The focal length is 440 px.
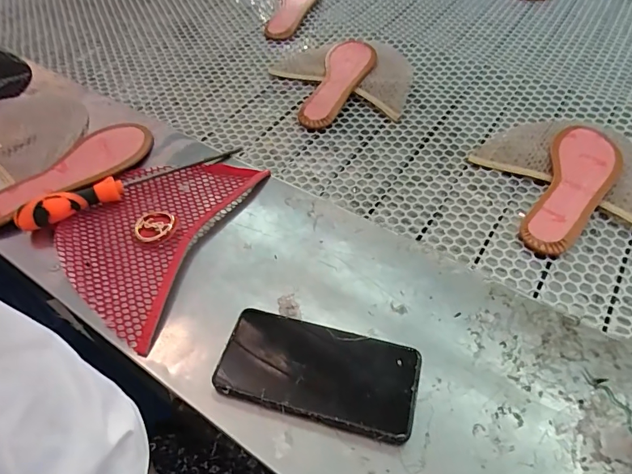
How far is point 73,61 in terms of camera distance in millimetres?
732

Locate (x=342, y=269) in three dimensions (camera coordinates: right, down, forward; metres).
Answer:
(0.026, 0.032, 0.438)

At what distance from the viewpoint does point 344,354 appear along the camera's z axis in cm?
37.5

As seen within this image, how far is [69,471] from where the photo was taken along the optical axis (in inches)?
8.96

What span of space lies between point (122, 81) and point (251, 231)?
526 mm

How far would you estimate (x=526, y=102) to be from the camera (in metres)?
0.63

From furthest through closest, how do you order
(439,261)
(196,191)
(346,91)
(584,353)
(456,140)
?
(346,91) → (456,140) → (196,191) → (439,261) → (584,353)

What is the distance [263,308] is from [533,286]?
27.3 centimetres

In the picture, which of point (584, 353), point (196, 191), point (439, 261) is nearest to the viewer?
point (584, 353)

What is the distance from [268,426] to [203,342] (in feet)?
0.30

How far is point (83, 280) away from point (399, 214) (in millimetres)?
347

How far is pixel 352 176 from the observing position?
0.55 metres

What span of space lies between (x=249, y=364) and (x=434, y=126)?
0.41 metres

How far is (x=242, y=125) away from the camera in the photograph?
0.62 meters

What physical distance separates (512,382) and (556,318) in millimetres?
74

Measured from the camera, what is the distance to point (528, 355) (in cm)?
37.5

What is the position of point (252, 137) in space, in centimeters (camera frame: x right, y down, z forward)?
(-8.7, -13.6, 59.9)

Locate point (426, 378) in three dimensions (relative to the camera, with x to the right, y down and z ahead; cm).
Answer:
(9.3, 11.9, 36.7)

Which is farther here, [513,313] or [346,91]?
[346,91]

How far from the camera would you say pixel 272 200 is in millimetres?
490

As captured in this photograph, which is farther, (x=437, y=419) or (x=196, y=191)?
(x=196, y=191)

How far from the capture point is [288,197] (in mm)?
489

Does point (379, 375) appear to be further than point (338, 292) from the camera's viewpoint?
No
